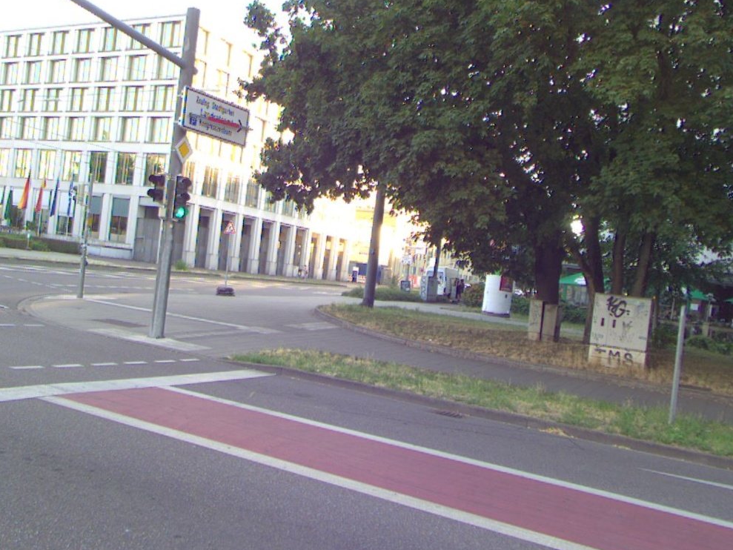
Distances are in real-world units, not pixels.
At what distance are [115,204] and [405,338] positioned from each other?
190ft

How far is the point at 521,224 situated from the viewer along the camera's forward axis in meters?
20.0

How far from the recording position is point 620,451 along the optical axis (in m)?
9.33

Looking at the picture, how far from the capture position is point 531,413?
10.7 metres

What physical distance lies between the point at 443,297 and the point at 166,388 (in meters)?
43.5

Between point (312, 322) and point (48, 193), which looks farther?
point (48, 193)

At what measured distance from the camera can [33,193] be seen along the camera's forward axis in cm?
7504

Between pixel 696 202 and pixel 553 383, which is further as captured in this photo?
pixel 553 383

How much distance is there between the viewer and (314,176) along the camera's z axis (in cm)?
1821

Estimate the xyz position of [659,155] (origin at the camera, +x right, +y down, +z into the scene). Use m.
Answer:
(4.76, -1.89, 12.63)

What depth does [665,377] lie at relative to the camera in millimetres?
15772

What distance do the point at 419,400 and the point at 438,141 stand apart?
16.9 ft

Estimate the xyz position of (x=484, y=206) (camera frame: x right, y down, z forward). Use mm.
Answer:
(2228, -1270, 14489)

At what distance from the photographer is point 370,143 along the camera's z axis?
15.8 metres

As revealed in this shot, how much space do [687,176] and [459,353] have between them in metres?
6.02

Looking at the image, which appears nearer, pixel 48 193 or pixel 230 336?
pixel 230 336

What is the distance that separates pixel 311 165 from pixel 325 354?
539 cm

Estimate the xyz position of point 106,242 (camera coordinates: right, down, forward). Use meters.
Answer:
(-25.84, -3.20, 70.17)

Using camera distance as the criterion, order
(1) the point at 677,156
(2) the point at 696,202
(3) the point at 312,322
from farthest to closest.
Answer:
(3) the point at 312,322 → (2) the point at 696,202 → (1) the point at 677,156

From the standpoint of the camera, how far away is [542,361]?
16581mm

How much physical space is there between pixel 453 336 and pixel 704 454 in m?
10.5

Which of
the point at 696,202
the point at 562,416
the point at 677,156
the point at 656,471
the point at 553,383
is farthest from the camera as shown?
the point at 553,383

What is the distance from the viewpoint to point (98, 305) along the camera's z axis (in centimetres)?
1921
